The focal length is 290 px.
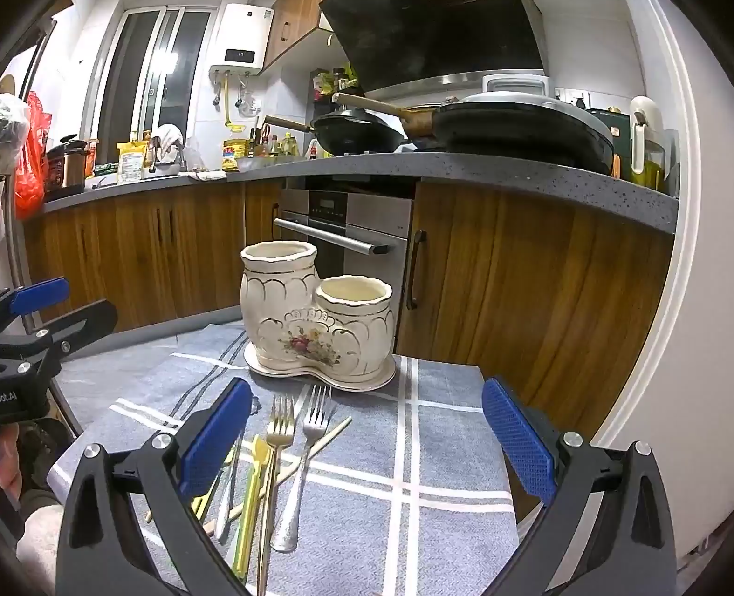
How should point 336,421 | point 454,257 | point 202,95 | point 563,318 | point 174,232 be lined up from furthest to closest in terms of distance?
point 202,95 → point 174,232 → point 454,257 → point 563,318 → point 336,421

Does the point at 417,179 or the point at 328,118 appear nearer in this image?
the point at 417,179

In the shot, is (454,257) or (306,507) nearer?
(306,507)

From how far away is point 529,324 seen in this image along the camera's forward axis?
0.370 metres

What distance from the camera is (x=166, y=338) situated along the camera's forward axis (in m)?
1.197

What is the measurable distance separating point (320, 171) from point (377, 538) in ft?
2.351

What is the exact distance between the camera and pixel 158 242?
3.399ft

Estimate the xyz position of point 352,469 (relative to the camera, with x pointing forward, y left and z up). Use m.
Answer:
(0.219, 0.013, -0.150)

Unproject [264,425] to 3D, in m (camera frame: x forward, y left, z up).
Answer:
(0.255, 0.104, -0.129)

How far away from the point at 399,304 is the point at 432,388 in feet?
0.874

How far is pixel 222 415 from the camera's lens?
3.22 inches

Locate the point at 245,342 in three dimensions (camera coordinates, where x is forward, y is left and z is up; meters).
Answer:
(0.381, 0.174, -0.063)

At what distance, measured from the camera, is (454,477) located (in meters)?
0.211

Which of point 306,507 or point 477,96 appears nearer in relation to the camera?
point 306,507

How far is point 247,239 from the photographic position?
4.256ft

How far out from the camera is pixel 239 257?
134.1cm

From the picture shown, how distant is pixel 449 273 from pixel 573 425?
32.8 cm

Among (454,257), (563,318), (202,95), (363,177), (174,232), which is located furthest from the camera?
(202,95)

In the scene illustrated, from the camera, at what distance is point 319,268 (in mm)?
794

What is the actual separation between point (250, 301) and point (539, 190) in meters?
0.366

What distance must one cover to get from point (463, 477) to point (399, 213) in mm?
454

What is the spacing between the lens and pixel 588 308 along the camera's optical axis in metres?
0.293

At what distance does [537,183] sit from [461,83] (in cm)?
85.2
